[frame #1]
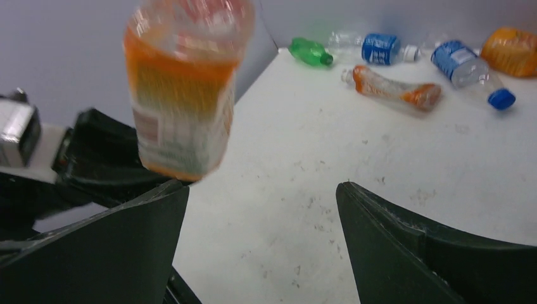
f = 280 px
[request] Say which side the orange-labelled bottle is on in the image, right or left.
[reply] left
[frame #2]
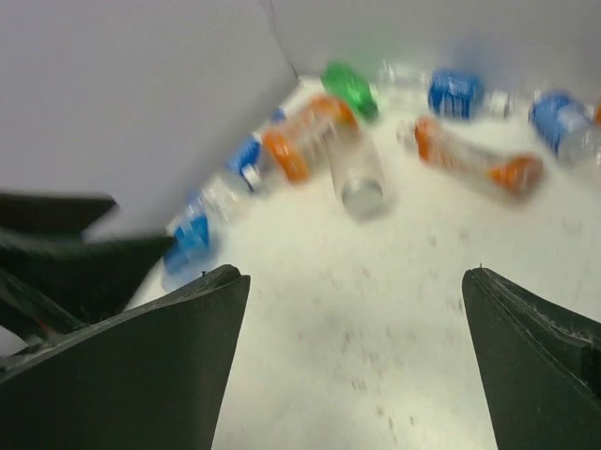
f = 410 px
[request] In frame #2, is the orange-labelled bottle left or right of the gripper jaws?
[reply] right
